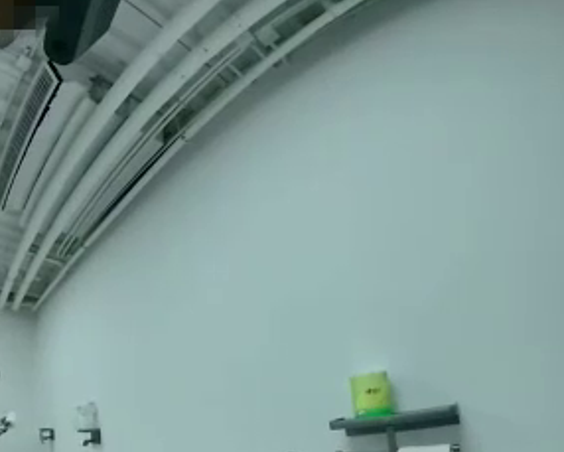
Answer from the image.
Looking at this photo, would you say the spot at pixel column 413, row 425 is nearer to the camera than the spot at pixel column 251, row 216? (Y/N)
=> Y
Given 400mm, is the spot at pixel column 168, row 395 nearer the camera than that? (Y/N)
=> N
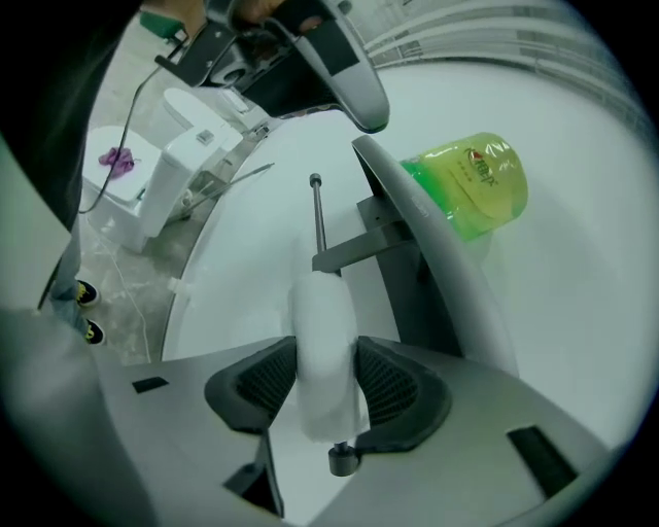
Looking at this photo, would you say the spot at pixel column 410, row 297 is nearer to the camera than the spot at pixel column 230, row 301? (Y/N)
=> Y
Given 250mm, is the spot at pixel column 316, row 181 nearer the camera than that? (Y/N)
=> Y
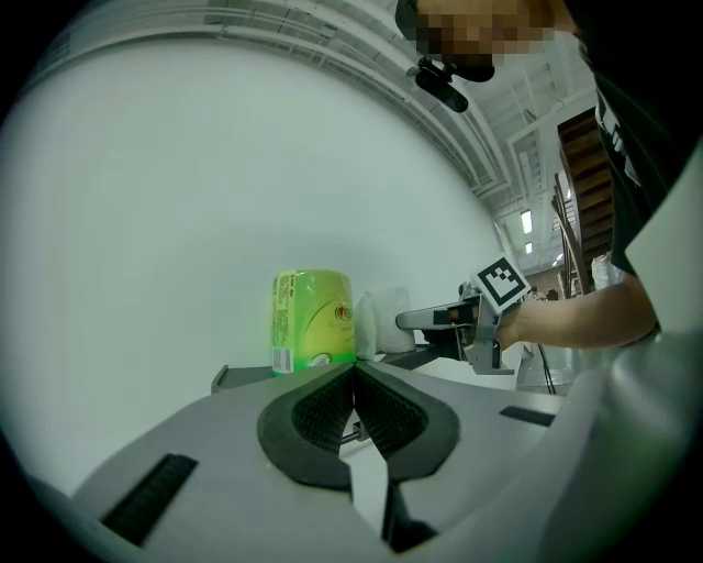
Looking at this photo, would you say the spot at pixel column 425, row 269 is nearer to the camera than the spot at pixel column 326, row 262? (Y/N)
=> N
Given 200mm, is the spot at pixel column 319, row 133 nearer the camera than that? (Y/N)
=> N
